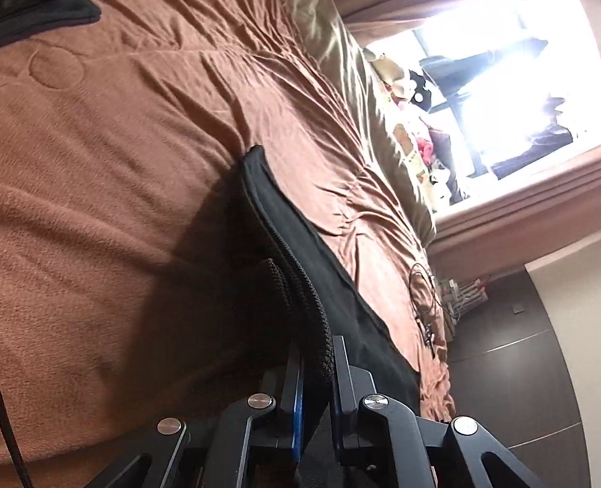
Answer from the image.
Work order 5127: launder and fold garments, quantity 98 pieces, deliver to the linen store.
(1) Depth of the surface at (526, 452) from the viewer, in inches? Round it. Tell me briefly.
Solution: The surface at (526, 452) sits 37 inches from the camera.
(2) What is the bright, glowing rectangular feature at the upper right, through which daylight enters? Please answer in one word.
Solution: Window
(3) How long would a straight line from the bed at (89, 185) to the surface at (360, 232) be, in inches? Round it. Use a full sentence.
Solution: The straight-line distance between the bed at (89, 185) and the surface at (360, 232) is 21 inches.
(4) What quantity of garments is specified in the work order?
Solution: The work order specifies 98 pieces.
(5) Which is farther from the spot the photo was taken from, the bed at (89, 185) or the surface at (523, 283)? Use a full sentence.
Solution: When the bed at (89, 185) and the surface at (523, 283) are compared by camera distance, the farther is the surface at (523, 283).
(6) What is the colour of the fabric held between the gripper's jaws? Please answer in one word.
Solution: Black
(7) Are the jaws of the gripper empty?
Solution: No, they hold fabric.
